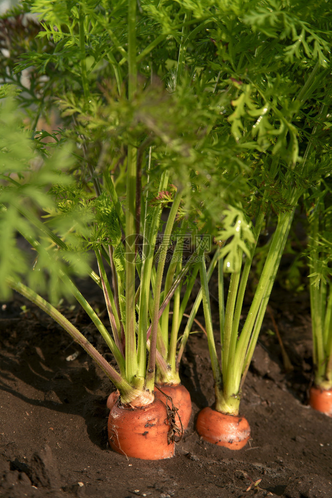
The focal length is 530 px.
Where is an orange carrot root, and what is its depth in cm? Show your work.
Position in the image: (140, 431)
Opposite edges: (108, 417), (174, 445)
Apparent size = √((174 - 108)² + (445 - 417)²) = 72 px
Physical size ≈ 4.3 cm
Distance from the camera = focal length · physical size / apparent size = 530 · 4.3 / 72 = 31.7 cm
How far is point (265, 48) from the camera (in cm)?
30.0
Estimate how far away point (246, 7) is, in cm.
26.2
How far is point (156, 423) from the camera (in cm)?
32.5
